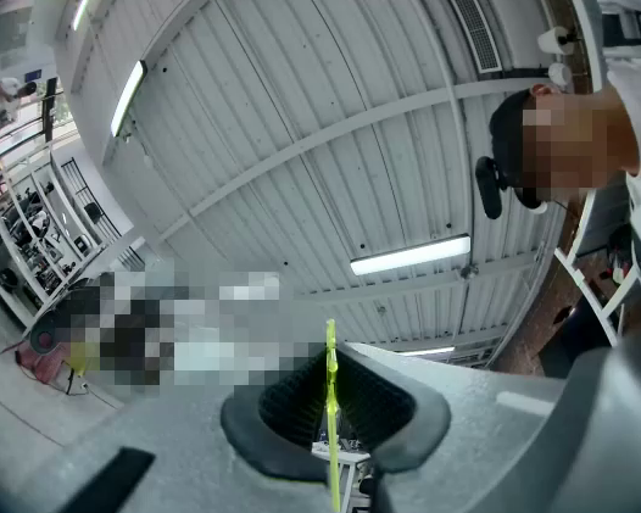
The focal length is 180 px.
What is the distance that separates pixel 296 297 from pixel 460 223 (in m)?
2.665

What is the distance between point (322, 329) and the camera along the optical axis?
3.834m

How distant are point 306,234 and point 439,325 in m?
3.050

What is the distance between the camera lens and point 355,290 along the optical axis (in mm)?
2724

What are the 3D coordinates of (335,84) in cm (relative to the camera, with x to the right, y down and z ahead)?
(11.2, -144.1, 119.8)

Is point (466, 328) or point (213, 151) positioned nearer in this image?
point (213, 151)

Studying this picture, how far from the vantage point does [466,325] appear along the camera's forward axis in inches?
114.90

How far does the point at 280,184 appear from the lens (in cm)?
192.9

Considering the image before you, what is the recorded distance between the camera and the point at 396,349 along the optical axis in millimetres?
3612

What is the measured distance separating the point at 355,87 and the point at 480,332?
4.659m

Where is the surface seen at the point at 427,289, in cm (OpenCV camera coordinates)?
(141.8, 44.5, 221.8)

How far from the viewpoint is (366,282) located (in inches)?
104.25

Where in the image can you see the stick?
(332, 435)

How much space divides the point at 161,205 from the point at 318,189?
2743 millimetres

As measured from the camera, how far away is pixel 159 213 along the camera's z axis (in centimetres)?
266.2

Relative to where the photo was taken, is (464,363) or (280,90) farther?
(464,363)

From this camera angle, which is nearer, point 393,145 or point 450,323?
point 393,145

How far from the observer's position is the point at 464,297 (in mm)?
2463
